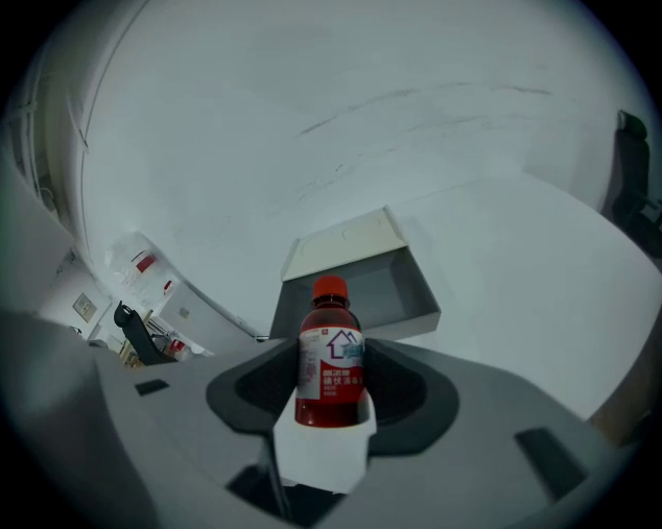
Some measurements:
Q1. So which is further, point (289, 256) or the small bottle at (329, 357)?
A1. Comparing point (289, 256) with the small bottle at (329, 357), the object at greater depth is point (289, 256).

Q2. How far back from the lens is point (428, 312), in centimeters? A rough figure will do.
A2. From where the picture was taken, point (428, 312) is about 16 cm away.

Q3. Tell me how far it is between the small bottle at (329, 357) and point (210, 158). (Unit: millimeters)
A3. The segment joining the small bottle at (329, 357) and point (210, 158) has a length of 627 mm.

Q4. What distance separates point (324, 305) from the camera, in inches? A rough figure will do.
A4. The range from the camera to point (324, 305) is 5 in.

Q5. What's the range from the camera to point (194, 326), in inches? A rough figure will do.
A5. The distance from the camera to point (194, 326) is 29 in.

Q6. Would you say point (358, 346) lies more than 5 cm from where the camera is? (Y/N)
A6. Y.

